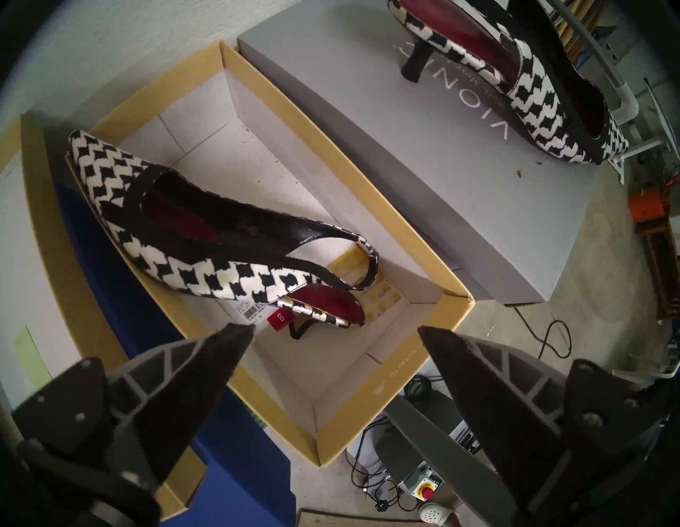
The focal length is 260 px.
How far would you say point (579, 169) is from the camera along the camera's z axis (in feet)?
0.58

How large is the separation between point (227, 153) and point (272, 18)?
0.13 metres

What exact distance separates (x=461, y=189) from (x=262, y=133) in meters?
0.19

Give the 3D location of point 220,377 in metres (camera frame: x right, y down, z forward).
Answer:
(-0.042, 0.040, 0.087)

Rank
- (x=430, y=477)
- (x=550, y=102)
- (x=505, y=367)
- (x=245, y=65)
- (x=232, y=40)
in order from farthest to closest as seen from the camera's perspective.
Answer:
(x=430, y=477) → (x=232, y=40) → (x=245, y=65) → (x=550, y=102) → (x=505, y=367)

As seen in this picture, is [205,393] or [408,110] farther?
[408,110]

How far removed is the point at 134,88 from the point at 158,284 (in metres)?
0.20

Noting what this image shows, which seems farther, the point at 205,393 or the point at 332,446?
the point at 332,446

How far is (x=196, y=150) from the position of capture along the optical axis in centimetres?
24.1

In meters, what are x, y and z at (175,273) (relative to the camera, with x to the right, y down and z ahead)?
(-0.095, 0.006, 0.142)

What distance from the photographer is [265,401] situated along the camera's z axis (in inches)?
6.00

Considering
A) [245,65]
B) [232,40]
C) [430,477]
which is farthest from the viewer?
[430,477]

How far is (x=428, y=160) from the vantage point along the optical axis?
0.16 metres

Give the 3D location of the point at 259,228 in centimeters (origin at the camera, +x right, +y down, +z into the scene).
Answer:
(-6.6, -2.9, 20.8)

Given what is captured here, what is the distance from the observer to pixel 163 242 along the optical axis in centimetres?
13.6

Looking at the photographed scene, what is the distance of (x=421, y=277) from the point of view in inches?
7.86

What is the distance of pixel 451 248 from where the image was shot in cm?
18.5

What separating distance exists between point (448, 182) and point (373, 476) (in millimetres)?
1277

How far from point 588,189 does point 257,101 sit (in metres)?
0.28

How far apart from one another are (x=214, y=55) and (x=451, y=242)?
0.23 meters

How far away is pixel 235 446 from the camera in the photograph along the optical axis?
0.528ft

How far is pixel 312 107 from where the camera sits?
0.17m
